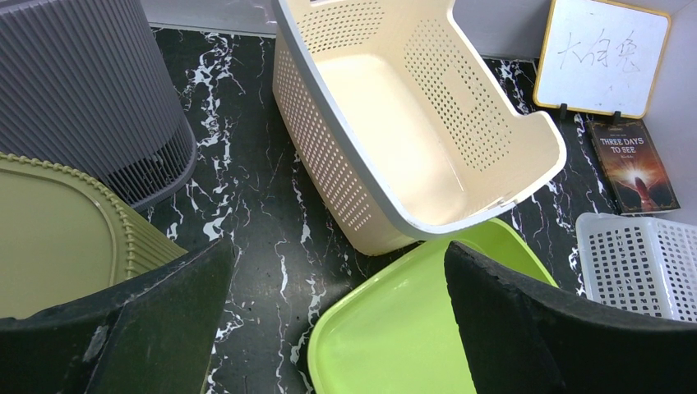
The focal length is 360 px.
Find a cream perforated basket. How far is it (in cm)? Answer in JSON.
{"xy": [424, 156], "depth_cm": 60.8}
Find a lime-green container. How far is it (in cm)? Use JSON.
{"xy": [385, 344], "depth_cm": 49.1}
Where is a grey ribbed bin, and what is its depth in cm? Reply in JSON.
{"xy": [93, 118], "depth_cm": 29.9}
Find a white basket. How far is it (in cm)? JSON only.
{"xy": [637, 250], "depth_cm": 56.5}
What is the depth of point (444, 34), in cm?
53.3
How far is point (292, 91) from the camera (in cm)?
46.4
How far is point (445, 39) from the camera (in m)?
0.535
